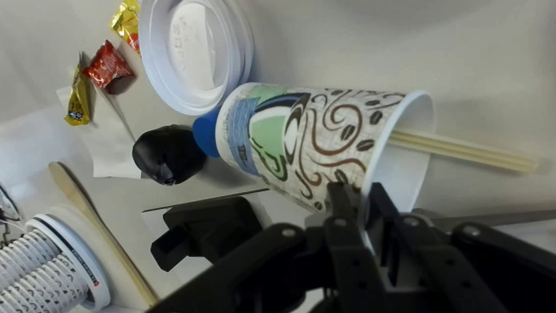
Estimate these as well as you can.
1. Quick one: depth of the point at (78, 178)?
That's 22.1in.
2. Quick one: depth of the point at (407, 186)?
That's 8.4in.
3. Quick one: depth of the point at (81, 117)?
That's 17.6in.
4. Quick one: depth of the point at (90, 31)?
That's 14.5in.
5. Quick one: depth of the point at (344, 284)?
That's 3.5in.
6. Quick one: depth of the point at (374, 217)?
That's 5.9in.
